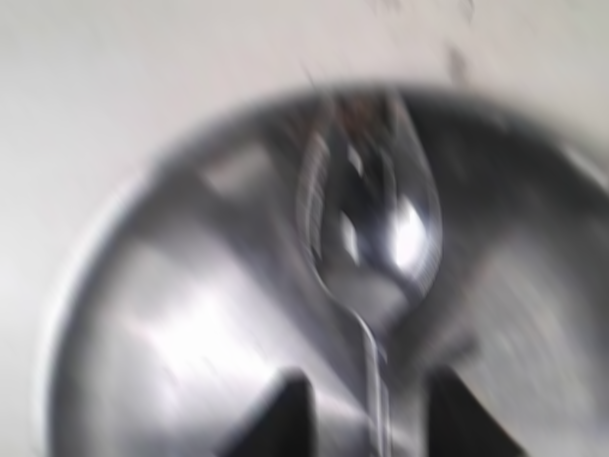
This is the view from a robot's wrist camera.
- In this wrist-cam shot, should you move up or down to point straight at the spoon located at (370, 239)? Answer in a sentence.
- To be aimed dead at the spoon located at (370, 239), I should move in my camera view up.
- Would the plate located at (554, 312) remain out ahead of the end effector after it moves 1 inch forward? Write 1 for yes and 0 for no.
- 1
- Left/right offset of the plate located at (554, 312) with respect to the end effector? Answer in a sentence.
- The side-to-side move that centers the gripper on the plate located at (554, 312) is 2.3 inches to the right.
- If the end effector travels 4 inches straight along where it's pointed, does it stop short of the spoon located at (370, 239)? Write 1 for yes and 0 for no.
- 0
